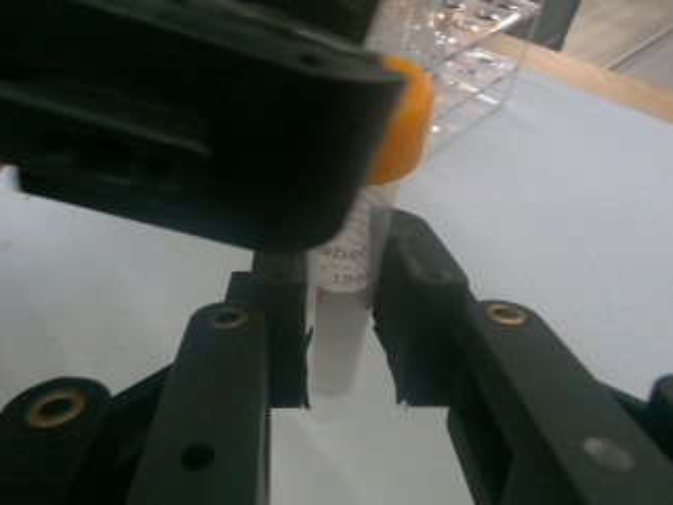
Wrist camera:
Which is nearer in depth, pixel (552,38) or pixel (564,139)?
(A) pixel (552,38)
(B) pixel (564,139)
(B)
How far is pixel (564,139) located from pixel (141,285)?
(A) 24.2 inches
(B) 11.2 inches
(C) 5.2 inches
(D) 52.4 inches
(B)
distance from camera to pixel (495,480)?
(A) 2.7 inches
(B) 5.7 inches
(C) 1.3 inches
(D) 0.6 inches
(A)
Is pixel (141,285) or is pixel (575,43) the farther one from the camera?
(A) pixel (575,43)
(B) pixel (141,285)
(A)
